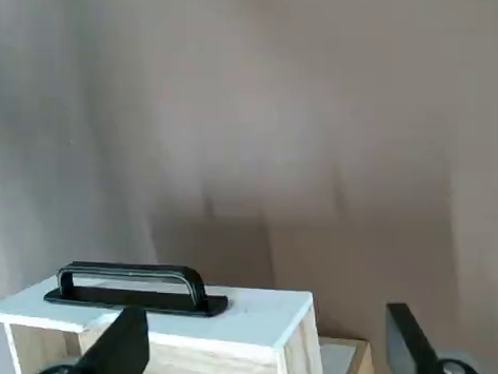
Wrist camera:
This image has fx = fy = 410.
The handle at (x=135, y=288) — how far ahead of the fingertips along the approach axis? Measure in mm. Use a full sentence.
The approach depth from the fingertips to the handle at (x=135, y=288) is about 211 millimeters.

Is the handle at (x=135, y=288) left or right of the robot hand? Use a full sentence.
Relative to the gripper, the handle at (x=135, y=288) is on the left.

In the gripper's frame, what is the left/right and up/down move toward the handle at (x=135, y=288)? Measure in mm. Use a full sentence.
To center the handle at (x=135, y=288) on the tool axis, the gripper moves 138 millimeters to the left and 85 millimeters down.

